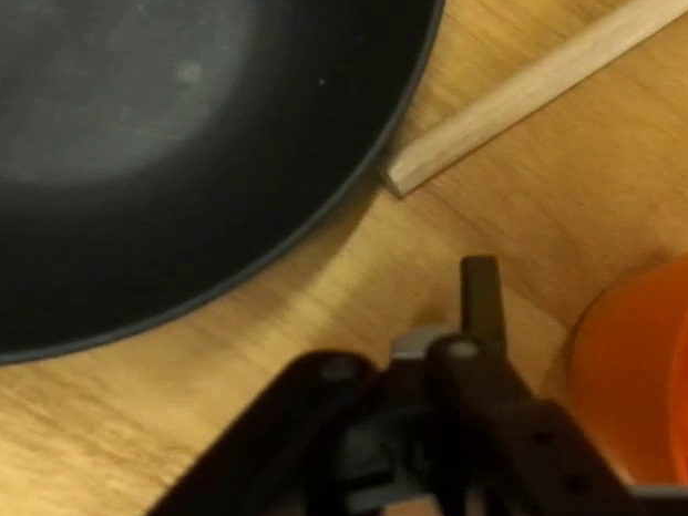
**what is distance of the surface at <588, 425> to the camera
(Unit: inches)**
7.6 inches

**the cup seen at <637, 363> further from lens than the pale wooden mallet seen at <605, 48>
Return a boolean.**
false

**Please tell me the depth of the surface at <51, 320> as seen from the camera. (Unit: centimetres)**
17.2 centimetres

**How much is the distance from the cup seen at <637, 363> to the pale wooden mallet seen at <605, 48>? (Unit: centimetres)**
9.8 centimetres

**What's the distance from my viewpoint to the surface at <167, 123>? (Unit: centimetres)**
22.0 centimetres

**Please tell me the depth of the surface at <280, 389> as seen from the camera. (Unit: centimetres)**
11.7 centimetres

